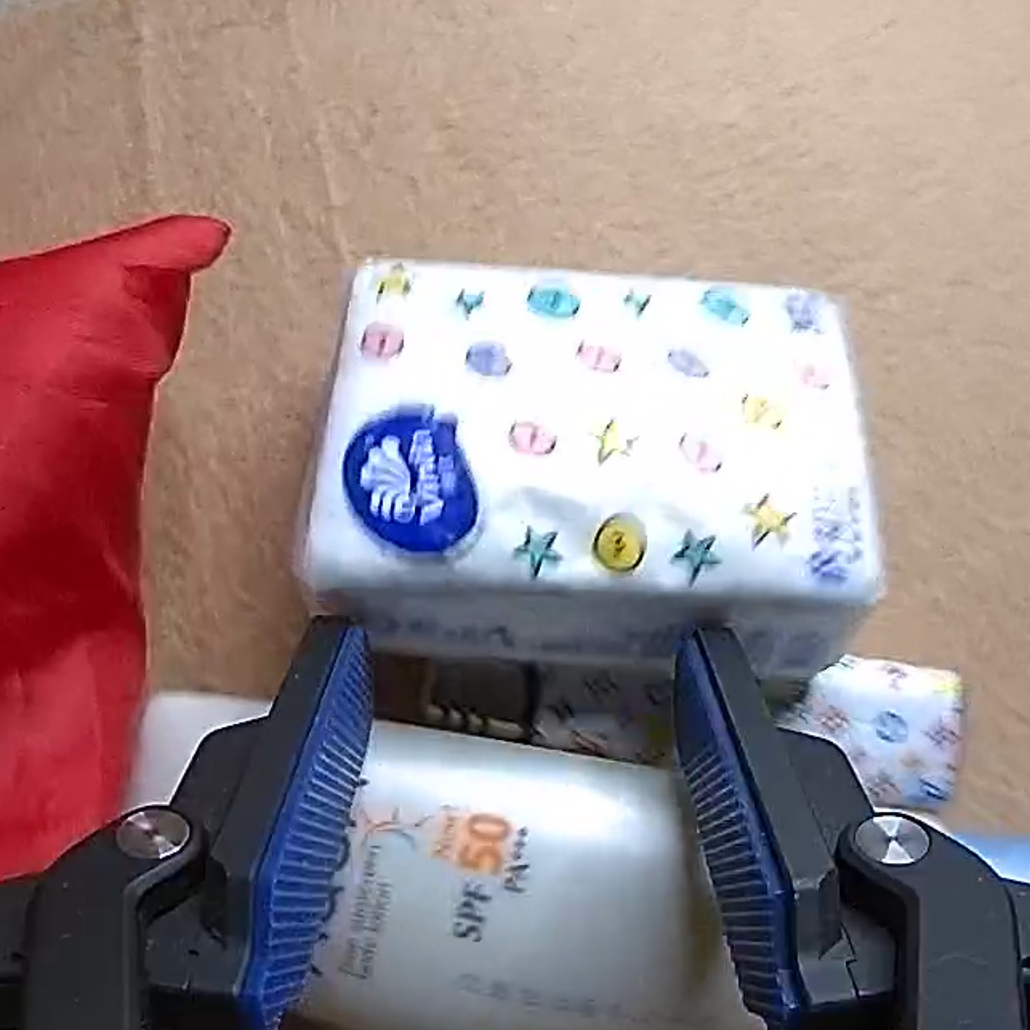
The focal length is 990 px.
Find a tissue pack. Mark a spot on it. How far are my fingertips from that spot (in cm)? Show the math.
Where the fingertips would meet: pixel (512, 626), depth: about 13.1 cm
Tissue pack: pixel (558, 462), depth: about 12.9 cm
Forward = object depth - fingertip depth = 12.9 - 13.1 = -0.2 cm
Right of the fingertips: about 0.6 cm
Down from the fingertips: about -2.3 cm
Total distance = sqrt(forward^2 + right^2 + down^2) = sqrt((-0.2)^2 + 0.6^2 + (-2.3)^2) = 2.4 cm
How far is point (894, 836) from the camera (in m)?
0.08
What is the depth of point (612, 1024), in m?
0.10
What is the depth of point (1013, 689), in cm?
16.0
